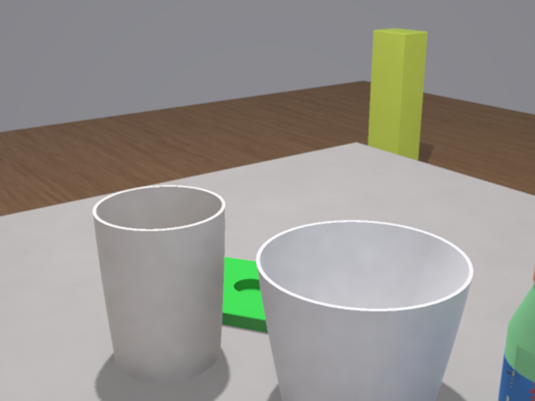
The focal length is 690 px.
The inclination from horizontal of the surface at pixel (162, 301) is 87°.
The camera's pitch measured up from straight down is 70°.
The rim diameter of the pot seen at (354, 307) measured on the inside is 0.102 m.
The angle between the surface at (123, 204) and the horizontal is 89°.
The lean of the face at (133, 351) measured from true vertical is 4°.
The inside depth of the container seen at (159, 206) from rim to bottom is 0.085 m.
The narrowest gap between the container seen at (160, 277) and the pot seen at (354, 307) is 0.025 m.
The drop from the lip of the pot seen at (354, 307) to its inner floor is 0.075 m.
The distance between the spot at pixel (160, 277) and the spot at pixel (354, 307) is 0.117 m.
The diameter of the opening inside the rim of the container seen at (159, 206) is 0.068 m.
